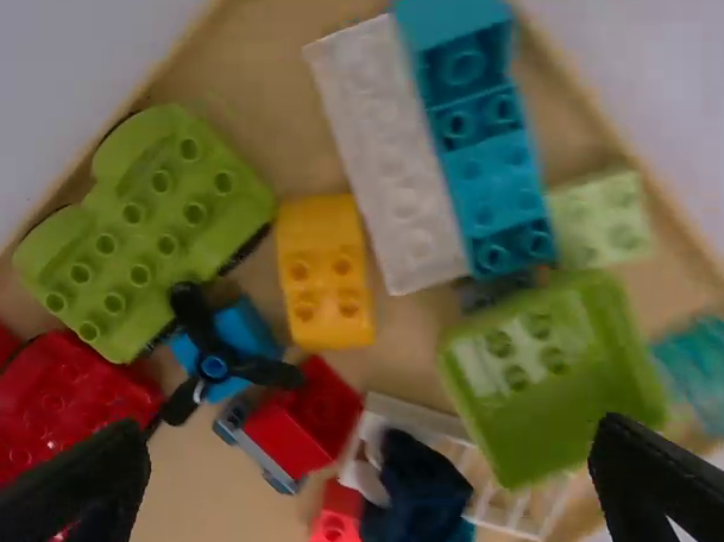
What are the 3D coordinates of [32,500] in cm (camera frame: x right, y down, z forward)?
(-4.5, 3.2, 6.4)

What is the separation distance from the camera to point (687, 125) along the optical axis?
0.181 metres

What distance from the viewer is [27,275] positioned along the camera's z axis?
0.580 ft

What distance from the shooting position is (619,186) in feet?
0.544

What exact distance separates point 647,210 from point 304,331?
14.4 cm

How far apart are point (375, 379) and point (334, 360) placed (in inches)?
0.80

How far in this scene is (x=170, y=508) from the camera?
0.766ft

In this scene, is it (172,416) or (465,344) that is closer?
(465,344)

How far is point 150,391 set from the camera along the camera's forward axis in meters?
0.199

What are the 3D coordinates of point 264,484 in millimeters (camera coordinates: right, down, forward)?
(-48, 105, 228)

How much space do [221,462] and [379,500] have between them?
8.2 centimetres

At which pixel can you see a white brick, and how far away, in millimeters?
(389, 151), 172 millimeters

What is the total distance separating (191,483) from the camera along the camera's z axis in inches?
9.01

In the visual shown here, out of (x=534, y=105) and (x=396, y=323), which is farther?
(x=396, y=323)

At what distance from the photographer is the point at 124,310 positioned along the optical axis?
17.9 centimetres

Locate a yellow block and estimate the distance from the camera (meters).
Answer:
(323,271), 0.176 meters

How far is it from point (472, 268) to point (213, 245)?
0.319 feet

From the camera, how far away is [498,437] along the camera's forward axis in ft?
0.578
